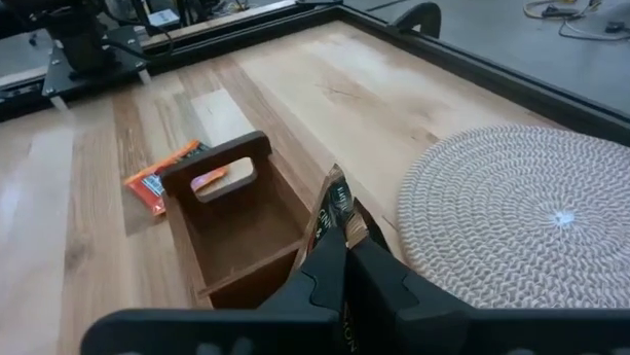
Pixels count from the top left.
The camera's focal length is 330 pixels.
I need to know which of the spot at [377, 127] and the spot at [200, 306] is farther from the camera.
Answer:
The spot at [377, 127] is further away.
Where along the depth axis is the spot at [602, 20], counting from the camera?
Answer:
The spot at [602, 20] sits about 2370 mm away.
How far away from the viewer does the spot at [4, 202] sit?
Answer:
Roughly 290 mm from the viewpoint.
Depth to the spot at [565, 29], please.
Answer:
Estimated at 2337 mm.
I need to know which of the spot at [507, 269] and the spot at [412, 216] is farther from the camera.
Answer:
My answer is the spot at [412, 216].
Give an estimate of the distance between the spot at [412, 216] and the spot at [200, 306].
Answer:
Estimated: 141 mm.
